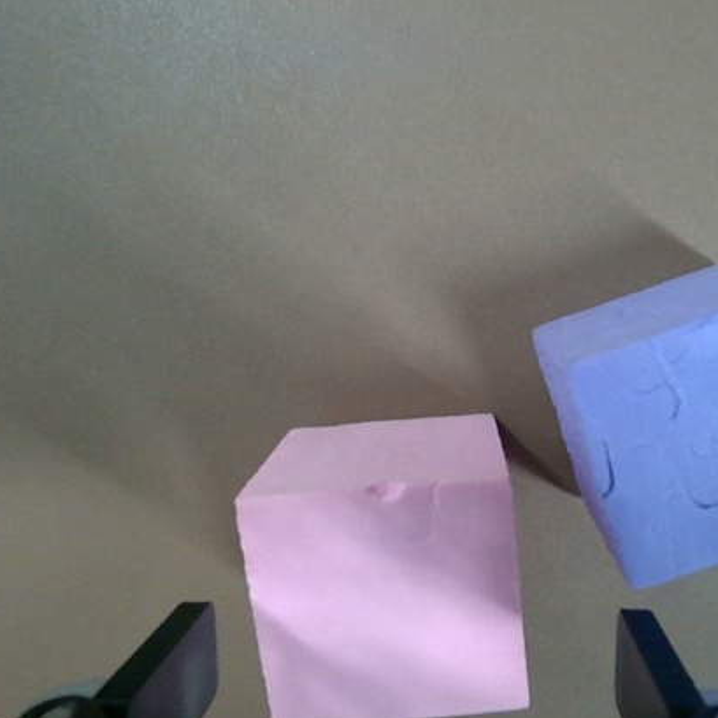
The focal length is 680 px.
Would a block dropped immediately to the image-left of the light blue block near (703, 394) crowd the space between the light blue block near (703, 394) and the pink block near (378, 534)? yes
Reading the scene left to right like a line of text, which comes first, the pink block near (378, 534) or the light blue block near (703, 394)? the pink block
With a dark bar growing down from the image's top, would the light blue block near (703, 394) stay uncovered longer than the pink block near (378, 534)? no
